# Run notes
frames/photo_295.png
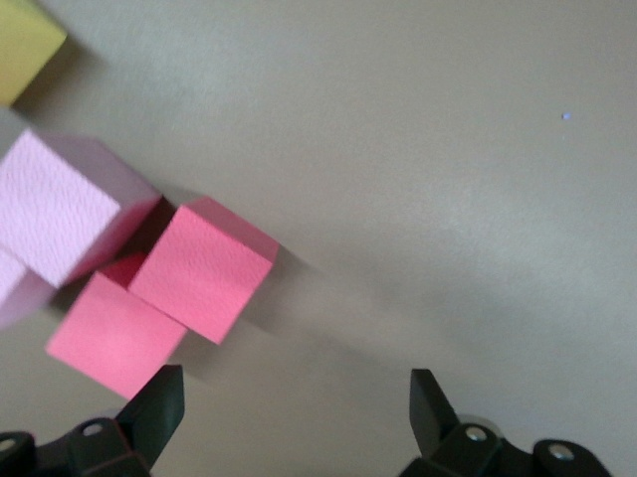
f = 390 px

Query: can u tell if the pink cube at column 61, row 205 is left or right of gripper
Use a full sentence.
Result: For alignment with the pink cube at column 61, row 205, the direction of travel is left.
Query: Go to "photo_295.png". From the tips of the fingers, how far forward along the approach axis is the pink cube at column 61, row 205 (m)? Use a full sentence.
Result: The forward offset of the pink cube at column 61, row 205 from the gripper's fingertips along the approach axis is 0.046 m.
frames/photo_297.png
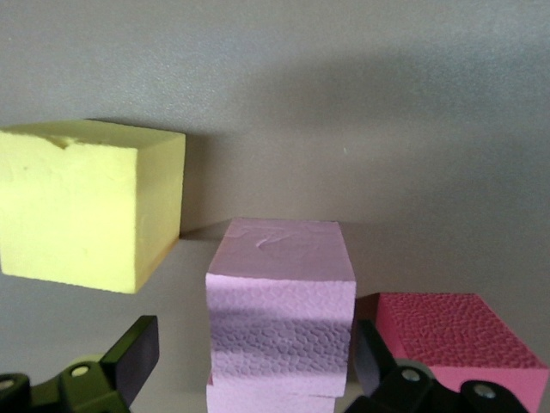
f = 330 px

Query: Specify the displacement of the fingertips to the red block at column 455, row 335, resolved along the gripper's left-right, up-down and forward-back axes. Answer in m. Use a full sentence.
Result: Using the gripper's own axes, the move from the fingertips to the red block at column 455, row 335 is 0.099 m right, 0.001 m down and 0.001 m forward.
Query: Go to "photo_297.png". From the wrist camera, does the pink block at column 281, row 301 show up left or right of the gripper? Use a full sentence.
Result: With the gripper as reference, the pink block at column 281, row 301 sits to the right.
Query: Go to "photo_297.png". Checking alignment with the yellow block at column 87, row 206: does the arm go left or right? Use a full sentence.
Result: To center on the yellow block at column 87, row 206, the arm must translate left.
